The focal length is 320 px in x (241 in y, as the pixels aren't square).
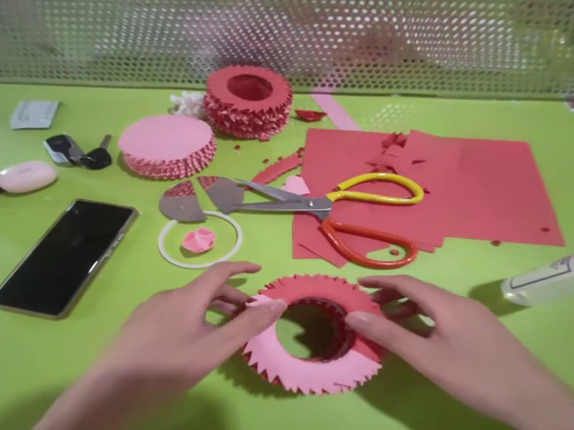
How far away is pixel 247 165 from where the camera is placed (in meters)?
0.421

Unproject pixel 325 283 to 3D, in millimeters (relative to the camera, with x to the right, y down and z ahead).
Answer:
(29, 69, 239)

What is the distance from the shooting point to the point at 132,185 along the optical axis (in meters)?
0.394

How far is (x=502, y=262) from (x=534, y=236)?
65mm

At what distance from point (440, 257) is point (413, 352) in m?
0.181

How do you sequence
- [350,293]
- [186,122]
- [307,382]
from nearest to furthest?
[307,382] < [350,293] < [186,122]

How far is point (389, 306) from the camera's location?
286 mm

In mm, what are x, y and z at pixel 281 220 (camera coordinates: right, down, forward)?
(-6, 9, 363)

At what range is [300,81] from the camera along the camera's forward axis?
51.2cm

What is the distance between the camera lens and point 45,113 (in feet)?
1.523

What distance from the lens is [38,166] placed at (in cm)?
37.7

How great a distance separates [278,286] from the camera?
23.2cm

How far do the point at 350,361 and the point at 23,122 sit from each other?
559 millimetres

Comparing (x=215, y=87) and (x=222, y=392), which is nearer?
(x=222, y=392)

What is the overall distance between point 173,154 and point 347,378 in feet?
1.115

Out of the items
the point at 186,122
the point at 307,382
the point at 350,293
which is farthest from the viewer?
the point at 186,122

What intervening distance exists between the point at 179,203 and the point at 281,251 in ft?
0.469

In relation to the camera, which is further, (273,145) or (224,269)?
(273,145)

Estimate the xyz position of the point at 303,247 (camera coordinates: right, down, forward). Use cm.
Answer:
(1.8, 4.7, 34.3)

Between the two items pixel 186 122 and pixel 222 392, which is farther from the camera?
pixel 186 122

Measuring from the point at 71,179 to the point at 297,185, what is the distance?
27.7 cm

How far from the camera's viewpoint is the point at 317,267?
328 millimetres

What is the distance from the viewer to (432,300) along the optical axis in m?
0.227
